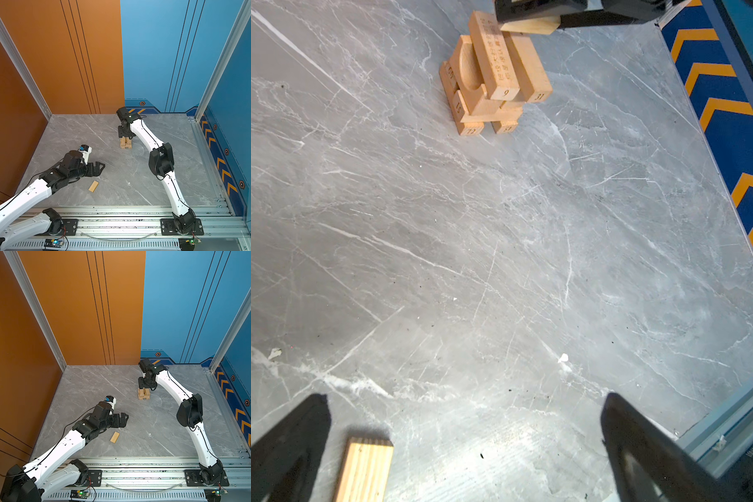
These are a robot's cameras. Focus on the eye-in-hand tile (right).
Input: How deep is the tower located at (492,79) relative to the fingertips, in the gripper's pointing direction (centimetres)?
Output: Looks like 21.7 cm.
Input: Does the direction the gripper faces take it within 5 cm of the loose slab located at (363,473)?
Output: No
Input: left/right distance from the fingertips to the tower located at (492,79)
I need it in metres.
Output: Close to 0.026 m right.
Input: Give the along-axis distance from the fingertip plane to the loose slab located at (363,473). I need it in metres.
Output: The loose slab located at (363,473) is 0.042 m ahead.
